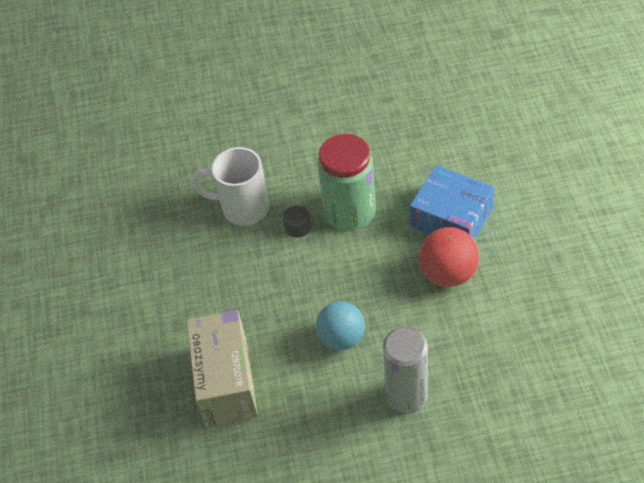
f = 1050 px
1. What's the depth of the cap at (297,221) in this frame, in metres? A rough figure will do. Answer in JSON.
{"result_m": 1.5}
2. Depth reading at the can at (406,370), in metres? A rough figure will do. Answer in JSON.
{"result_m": 1.2}
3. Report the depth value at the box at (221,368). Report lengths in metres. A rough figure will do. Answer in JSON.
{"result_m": 1.3}
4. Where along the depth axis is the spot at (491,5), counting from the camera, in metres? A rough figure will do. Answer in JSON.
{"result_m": 1.8}
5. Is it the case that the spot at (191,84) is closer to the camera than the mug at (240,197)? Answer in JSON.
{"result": false}
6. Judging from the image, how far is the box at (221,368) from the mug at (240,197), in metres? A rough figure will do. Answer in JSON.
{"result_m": 0.3}
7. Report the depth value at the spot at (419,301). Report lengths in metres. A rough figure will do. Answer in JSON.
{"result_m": 1.4}
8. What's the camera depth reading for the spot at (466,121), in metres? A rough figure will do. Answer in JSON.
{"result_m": 1.6}
